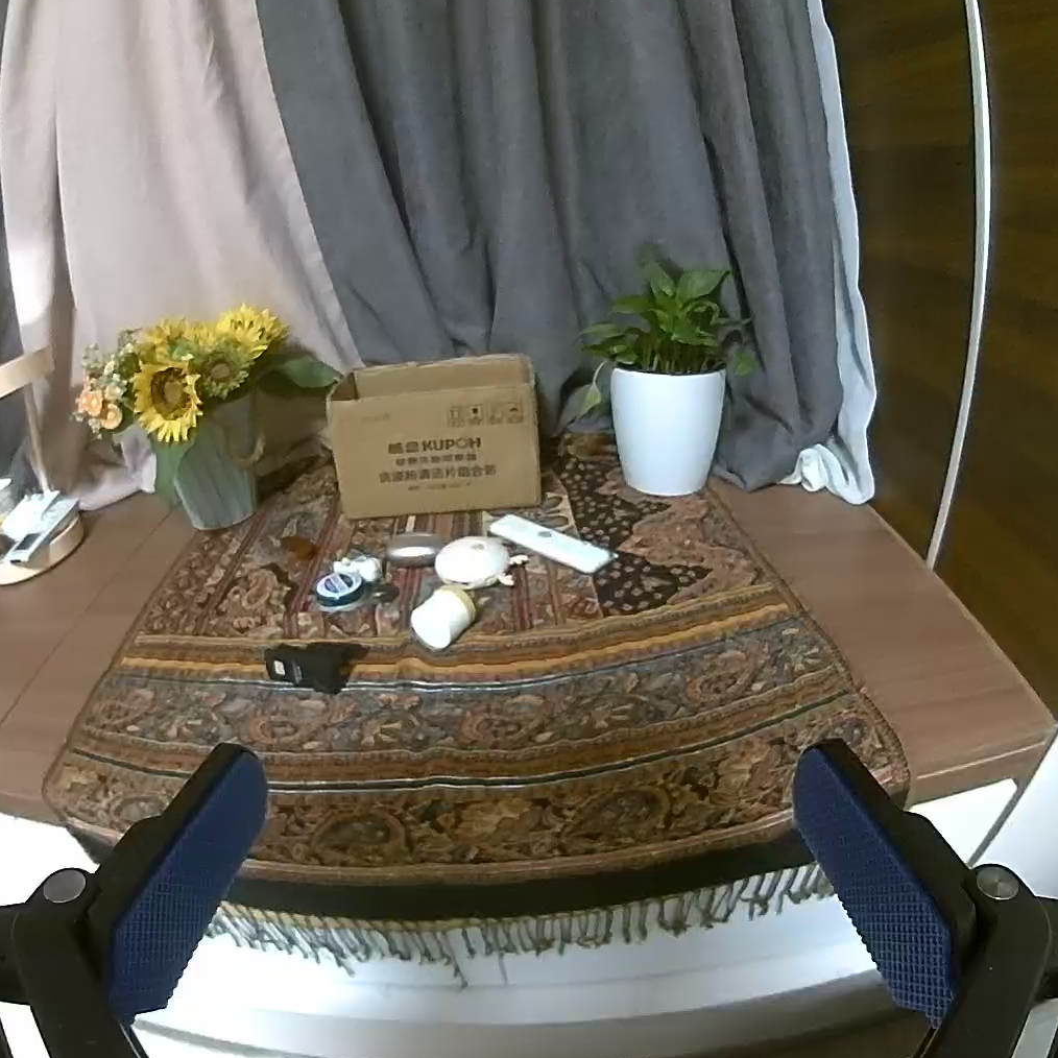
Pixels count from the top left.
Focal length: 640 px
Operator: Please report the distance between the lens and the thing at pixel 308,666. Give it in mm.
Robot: 489 mm, roughly.
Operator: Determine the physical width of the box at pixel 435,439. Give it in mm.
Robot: Probably around 235 mm.
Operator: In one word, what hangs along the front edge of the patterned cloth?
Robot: Fringe
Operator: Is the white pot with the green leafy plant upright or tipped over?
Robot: Upright
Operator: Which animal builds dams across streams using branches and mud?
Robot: The beaver
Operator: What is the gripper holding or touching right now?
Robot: The gripper is not holding or touching anything.
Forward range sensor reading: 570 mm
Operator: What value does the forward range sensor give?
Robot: 570 mm
